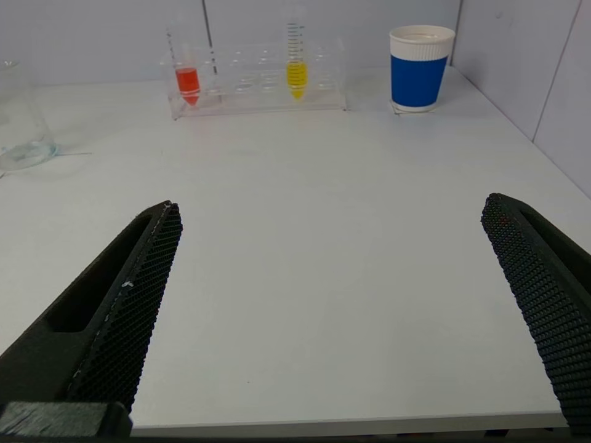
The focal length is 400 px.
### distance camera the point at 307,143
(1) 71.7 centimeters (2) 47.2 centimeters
2

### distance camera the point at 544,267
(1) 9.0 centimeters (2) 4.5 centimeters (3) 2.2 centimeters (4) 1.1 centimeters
1

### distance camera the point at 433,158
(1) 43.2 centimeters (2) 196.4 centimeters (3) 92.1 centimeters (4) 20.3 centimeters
1

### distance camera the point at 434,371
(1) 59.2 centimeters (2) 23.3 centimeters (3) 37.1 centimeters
2

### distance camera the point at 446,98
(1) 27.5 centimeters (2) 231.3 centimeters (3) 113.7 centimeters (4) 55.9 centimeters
4

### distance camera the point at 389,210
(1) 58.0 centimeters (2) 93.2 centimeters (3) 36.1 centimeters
3

